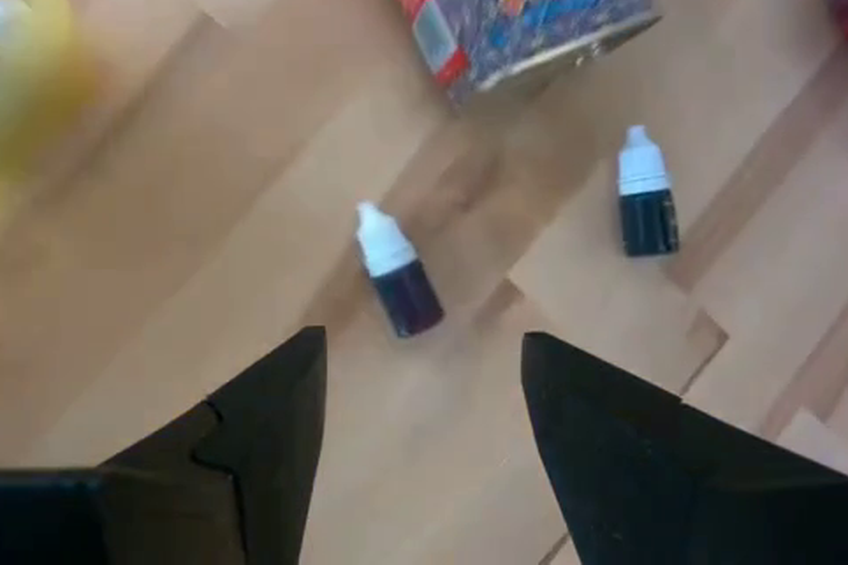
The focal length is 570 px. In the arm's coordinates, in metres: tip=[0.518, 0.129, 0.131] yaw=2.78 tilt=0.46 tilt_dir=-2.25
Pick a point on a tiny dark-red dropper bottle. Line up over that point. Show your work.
Tiny dark-red dropper bottle: at (391, 259)
Going straight down, the gripper lands at: (361, 330)
Gap right in the picture ≈ 0.008 m
Gap up in the picture ≈ 0.025 m
Picture right, in the arm's axes = (cos(yaw), sin(yaw)) = (cos(2.78), sin(2.78)) = (-0.935, 0.354)
Picture up, in the arm's axes = (-sin(yaw), cos(yaw)) = (-0.354, -0.935)
Move = gap right × picture right + gap up × picture up = 0.008 × (-0.935, 0.354) + 0.025 × (-0.354, -0.935) = (-0.016, -0.021) m
Goal = tip + move = (0.518, 0.129) + (-0.016, -0.021) = (0.502, 0.108) m
Distance to move = √((-0.016)² + (-0.021)²) = 0.026 m
Lined up to begin with (within 0.02 m)? 0.026 ≥ 0.02, so no
